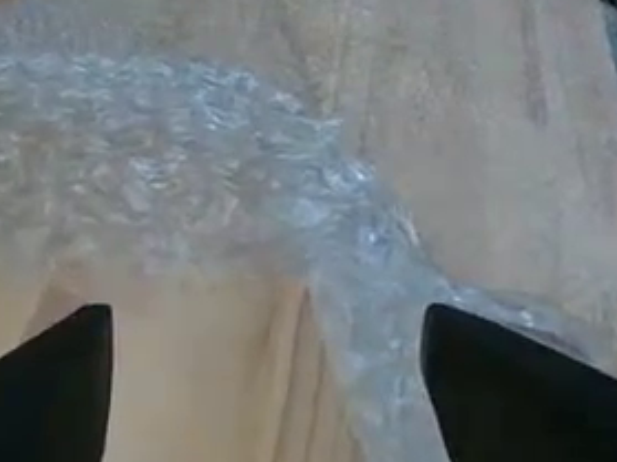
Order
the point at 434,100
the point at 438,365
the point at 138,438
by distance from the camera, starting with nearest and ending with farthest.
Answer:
1. the point at 438,365
2. the point at 138,438
3. the point at 434,100

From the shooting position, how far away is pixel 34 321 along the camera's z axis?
9.72 inches

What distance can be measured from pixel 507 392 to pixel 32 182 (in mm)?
238

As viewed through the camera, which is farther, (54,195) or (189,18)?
(189,18)

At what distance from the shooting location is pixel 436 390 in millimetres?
106

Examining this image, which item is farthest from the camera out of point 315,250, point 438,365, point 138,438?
point 315,250

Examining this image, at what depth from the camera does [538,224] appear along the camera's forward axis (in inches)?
15.53

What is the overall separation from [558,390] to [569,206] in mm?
353

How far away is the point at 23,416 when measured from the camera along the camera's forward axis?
66 mm

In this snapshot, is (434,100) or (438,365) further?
(434,100)

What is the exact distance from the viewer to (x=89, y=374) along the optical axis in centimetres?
8.7

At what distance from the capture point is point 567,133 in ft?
1.495

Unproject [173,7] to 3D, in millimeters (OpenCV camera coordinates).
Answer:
(-73, -120, 376)

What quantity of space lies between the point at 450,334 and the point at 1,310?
19.3 centimetres

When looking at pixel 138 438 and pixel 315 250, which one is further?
pixel 315 250

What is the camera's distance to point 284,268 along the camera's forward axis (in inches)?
12.14

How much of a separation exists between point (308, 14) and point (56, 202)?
20.9 cm

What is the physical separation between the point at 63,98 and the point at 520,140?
0.261 metres

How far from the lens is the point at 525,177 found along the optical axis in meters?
0.412

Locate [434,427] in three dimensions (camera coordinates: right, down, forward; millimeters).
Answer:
(48, 78, 296)

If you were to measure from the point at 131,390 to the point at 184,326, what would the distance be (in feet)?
0.112

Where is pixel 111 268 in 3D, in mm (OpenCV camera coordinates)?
(-77, 15, 273)

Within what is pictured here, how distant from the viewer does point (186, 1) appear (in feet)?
1.255
